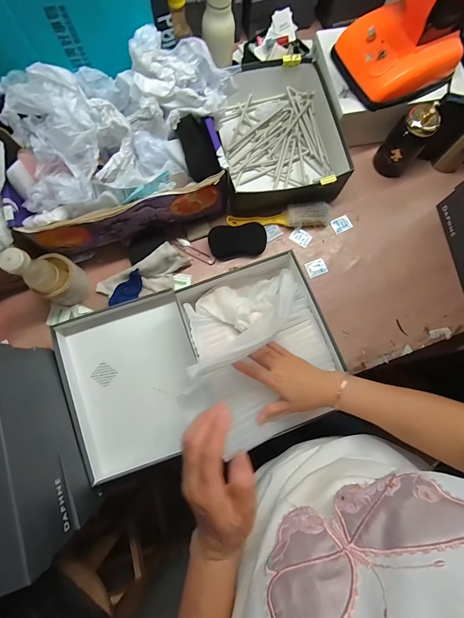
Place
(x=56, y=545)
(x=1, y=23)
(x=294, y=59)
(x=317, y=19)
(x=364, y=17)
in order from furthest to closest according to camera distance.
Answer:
(x=317, y=19)
(x=294, y=59)
(x=364, y=17)
(x=1, y=23)
(x=56, y=545)

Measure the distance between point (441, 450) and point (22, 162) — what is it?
0.77 m

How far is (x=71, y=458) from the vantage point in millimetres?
512

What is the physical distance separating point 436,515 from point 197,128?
2.089 feet

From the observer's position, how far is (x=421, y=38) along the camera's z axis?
21.75 inches

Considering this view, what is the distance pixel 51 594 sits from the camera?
560 millimetres

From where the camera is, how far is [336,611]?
0.678 feet

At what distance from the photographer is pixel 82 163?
0.54m

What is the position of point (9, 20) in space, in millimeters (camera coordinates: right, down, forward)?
(-357, -463, 485)

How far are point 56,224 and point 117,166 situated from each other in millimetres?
155

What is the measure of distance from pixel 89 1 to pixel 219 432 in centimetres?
70.8

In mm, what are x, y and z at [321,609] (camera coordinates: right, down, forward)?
(62, 209, 210)

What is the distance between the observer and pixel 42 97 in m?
0.48

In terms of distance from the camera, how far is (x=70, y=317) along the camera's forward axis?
64.4cm

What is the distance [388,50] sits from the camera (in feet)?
1.87

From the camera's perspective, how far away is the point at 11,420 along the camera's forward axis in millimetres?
408

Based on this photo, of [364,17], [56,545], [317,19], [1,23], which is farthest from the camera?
[317,19]

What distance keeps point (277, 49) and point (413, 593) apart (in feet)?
2.99

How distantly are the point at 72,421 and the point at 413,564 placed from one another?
1.764 ft

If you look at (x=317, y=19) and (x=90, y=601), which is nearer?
(x=90, y=601)

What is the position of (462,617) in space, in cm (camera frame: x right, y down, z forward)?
(12.9, 17.3, 17.0)

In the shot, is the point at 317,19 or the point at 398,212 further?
the point at 317,19

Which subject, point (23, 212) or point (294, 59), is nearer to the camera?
point (23, 212)
